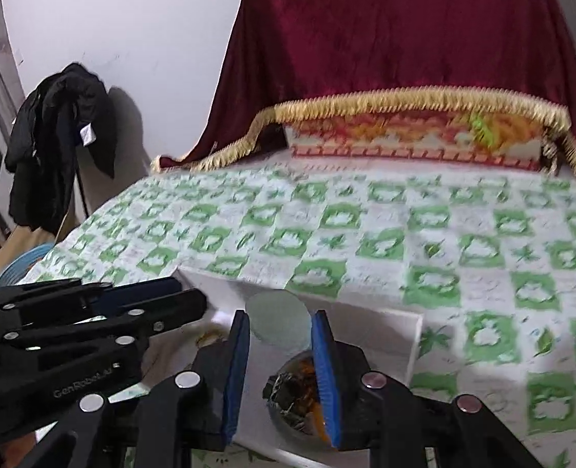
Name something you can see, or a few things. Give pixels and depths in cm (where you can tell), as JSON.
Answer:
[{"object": "pale green disc", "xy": [278, 318]}, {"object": "jacket", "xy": [56, 138], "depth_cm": 75.7}]

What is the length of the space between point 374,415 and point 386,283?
0.179 m

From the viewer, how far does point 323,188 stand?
38.4 centimetres

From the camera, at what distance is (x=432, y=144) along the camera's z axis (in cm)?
40.1

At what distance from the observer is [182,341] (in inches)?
9.15

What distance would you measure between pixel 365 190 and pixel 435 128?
15.0cm

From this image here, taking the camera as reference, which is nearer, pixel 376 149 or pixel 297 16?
pixel 297 16

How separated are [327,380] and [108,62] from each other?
1138mm

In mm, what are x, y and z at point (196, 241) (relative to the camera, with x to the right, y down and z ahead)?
(-104, 9, 353)

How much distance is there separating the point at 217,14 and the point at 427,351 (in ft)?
2.634

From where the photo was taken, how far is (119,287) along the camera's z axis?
16.4 centimetres

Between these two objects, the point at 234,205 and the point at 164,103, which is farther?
the point at 164,103

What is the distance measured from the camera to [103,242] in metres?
0.401

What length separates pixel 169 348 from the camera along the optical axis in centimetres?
22.8

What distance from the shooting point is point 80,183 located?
34.42 inches

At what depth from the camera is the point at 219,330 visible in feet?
0.773

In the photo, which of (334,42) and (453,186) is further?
(334,42)

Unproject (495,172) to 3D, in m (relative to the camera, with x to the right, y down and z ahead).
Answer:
(0.269, -0.081, 0.341)
